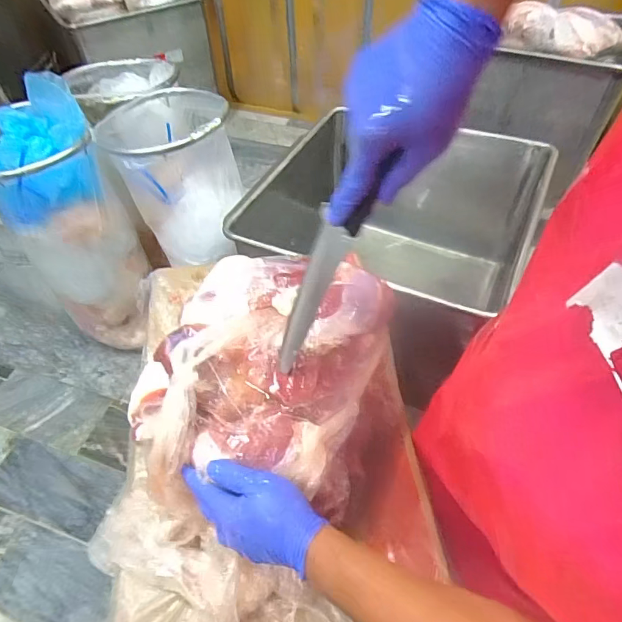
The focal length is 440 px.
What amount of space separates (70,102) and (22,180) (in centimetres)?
21.8

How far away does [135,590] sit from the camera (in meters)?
0.499

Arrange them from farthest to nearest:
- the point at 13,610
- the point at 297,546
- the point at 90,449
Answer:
1. the point at 90,449
2. the point at 13,610
3. the point at 297,546

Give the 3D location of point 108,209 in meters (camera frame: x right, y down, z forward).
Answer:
(-0.545, -0.273, 1.180)

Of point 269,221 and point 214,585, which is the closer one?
point 214,585

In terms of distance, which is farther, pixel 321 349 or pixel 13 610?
pixel 13 610

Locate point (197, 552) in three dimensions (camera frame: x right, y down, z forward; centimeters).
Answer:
(-12.9, 27.6, 50.2)

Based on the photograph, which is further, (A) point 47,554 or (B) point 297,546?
(A) point 47,554

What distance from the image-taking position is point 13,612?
1.057 metres

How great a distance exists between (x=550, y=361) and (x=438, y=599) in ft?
0.668

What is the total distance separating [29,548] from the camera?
3.741ft

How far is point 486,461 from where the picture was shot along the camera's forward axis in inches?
11.28

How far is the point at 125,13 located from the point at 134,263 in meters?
1.071

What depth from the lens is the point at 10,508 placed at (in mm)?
1194

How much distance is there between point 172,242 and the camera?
1239 millimetres

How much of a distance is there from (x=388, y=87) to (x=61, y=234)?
1.069 meters

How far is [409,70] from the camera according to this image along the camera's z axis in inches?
11.96

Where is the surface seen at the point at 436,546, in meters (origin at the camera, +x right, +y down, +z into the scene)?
(0.152, 0.285, 0.533)

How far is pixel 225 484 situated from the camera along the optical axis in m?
0.444

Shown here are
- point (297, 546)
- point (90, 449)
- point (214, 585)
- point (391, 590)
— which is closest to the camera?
point (391, 590)

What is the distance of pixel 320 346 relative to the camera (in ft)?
1.677

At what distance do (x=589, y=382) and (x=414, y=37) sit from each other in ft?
0.814

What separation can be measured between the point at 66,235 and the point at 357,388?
37.81 inches
